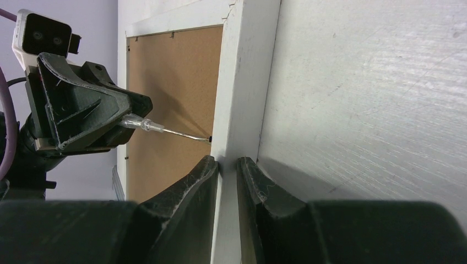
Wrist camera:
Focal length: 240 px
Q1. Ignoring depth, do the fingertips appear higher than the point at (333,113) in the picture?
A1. no

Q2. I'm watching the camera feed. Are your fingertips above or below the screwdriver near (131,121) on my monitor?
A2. below

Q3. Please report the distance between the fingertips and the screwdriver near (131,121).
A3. about 106 mm

